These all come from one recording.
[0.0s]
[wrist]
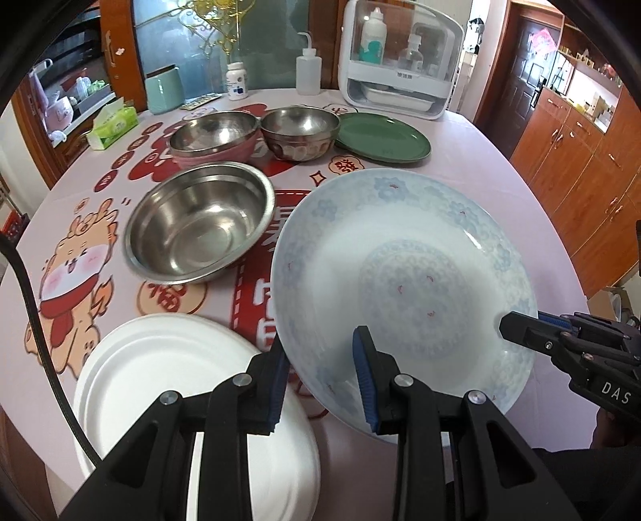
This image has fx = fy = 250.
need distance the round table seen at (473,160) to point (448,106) Around 290 centimetres.
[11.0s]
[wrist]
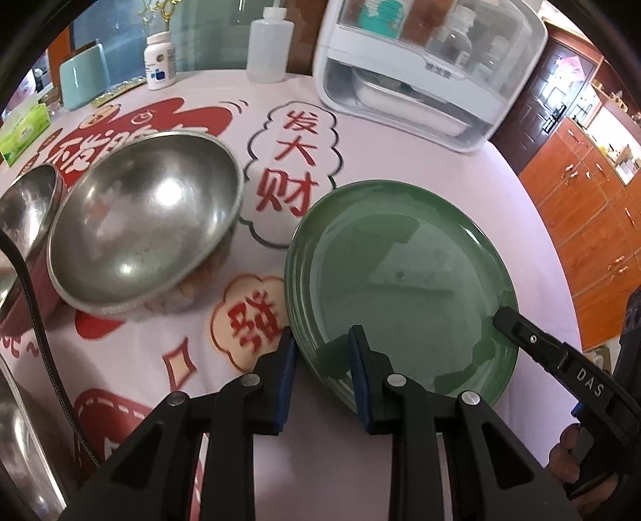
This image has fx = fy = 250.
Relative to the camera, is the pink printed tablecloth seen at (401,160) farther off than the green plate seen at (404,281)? Yes.
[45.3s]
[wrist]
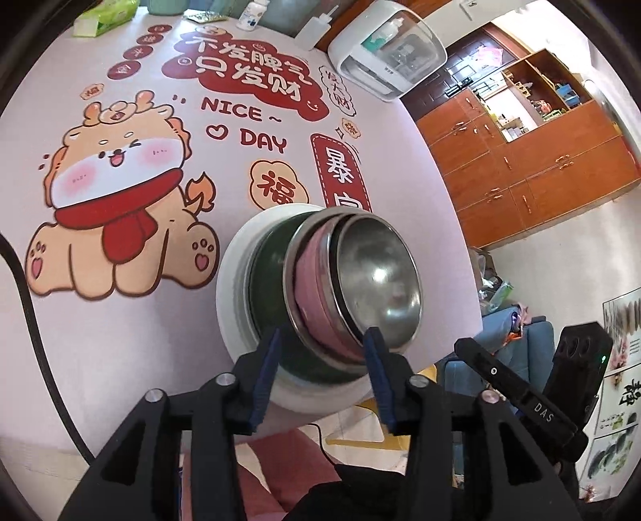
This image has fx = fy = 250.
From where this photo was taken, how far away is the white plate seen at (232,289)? Around 20 centimetres.
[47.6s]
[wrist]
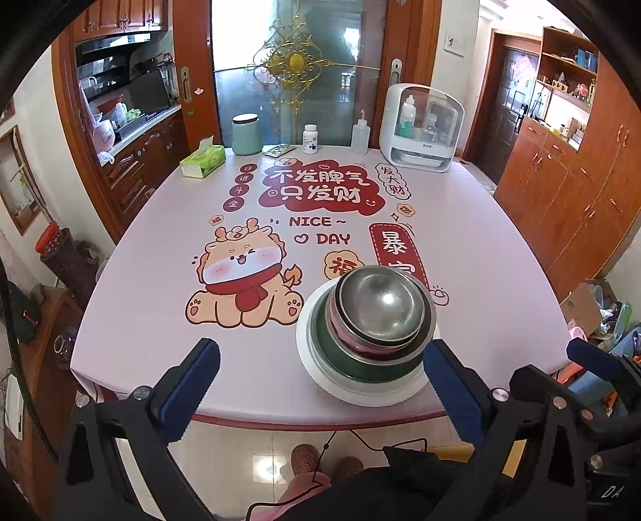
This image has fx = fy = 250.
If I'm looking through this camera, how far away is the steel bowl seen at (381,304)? Around 30 centimetres.
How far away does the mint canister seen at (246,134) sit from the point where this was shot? Around 72 centimetres.
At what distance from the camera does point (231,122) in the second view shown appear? Around 21 centimetres.
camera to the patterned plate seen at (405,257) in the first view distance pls Around 16 centimetres.
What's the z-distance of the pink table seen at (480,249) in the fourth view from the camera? Around 52 centimetres.
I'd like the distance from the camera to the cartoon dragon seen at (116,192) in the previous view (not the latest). Around 17 centimetres.
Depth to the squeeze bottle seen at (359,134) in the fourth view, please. Around 75 centimetres.
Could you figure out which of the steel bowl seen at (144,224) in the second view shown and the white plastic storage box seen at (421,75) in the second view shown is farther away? The white plastic storage box.
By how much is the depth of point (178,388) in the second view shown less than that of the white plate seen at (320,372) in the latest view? 21 centimetres.
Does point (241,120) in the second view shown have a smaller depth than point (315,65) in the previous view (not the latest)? Yes.
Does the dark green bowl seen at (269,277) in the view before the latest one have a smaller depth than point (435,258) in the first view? No.
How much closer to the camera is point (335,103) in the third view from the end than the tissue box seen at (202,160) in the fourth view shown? 40 centimetres.
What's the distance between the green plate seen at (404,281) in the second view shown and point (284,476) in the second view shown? Around 14 centimetres.
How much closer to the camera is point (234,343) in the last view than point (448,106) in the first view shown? 187 centimetres.
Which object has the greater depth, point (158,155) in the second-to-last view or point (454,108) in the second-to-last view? Point (454,108) in the second-to-last view.
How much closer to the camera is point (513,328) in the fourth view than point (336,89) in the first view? 18 centimetres.
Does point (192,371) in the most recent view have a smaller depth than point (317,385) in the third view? Yes.
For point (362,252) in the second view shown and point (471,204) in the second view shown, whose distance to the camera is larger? Point (471,204) in the second view shown.
